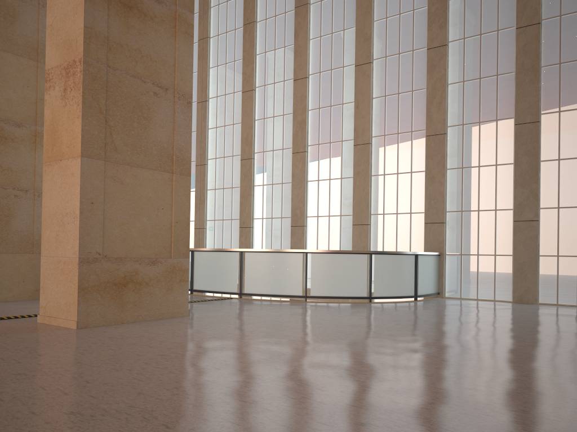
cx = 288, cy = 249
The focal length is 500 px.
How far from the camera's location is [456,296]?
63.3 feet

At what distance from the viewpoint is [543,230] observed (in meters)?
17.6

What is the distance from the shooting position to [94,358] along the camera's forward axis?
738 cm

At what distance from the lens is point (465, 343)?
9178 millimetres

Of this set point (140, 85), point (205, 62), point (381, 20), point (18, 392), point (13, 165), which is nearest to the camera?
point (18, 392)

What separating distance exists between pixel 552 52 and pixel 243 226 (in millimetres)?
15211

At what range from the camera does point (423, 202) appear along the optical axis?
20144 millimetres

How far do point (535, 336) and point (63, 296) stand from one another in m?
9.77

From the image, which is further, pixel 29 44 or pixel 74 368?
pixel 29 44

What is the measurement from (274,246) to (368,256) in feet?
17.1

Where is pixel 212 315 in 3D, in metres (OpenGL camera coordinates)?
(-1.96, -1.71, -12.78)

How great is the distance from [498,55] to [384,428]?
58.8ft

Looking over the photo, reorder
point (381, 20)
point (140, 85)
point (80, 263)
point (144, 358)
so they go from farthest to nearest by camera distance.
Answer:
point (381, 20) > point (140, 85) > point (80, 263) > point (144, 358)

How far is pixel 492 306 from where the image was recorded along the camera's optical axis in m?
16.5

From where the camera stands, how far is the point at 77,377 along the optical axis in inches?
247

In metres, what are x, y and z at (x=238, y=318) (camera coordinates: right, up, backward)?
(-1.23, -1.72, -12.20)

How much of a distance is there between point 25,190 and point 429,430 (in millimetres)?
15194

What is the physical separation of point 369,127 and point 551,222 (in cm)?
817

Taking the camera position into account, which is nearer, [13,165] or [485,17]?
[13,165]

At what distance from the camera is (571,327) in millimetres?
11636

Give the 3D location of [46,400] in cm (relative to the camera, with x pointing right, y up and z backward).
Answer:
(-256, -161, -527)

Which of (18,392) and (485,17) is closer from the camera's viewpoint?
(18,392)

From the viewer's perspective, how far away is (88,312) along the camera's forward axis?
10334 millimetres
